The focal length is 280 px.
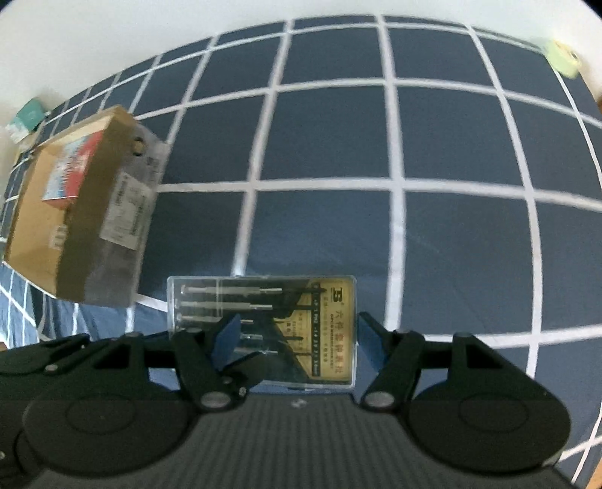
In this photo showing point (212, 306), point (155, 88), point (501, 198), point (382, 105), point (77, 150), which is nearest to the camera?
point (212, 306)

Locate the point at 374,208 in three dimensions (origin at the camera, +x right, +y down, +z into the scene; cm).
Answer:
(7.4, -4.5, 25.4)

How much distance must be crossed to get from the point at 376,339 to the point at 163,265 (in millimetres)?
289

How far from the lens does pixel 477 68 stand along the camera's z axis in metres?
0.243

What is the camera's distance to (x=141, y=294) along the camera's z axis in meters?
0.315

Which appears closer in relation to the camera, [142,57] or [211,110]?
[211,110]

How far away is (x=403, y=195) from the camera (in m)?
0.248

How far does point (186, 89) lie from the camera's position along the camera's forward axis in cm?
37.2

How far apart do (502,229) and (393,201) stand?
117 millimetres

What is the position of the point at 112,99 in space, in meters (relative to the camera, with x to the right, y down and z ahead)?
(-0.429, -0.364, 0.455)

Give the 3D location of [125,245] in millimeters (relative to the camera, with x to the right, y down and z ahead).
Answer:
(-218, -13, 302)

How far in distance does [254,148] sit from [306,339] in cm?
24.3

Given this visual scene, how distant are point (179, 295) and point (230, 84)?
0.332m

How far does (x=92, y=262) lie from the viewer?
0.254 meters

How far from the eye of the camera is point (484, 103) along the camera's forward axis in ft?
0.772

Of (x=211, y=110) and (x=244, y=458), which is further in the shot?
(x=211, y=110)

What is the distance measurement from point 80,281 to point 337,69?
40.6 cm

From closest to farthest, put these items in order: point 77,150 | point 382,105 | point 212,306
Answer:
1. point 212,306
2. point 382,105
3. point 77,150

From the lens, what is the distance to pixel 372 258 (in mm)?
246

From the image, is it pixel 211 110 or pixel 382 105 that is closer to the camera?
pixel 382 105

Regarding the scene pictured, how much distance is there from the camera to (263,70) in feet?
1.084

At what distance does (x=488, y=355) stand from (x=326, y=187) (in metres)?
0.230

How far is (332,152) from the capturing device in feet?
0.908
